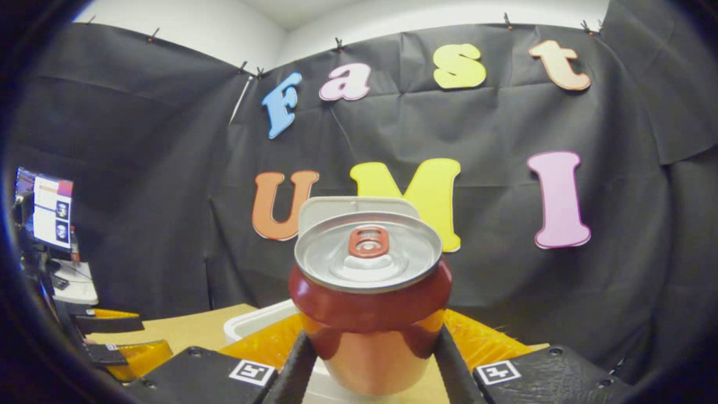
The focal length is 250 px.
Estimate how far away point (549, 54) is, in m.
0.576
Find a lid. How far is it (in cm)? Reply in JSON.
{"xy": [366, 250], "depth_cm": 9.1}
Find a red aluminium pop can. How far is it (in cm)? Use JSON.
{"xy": [369, 281], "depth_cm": 7.7}
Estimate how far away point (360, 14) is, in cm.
141.8
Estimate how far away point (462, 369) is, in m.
0.069
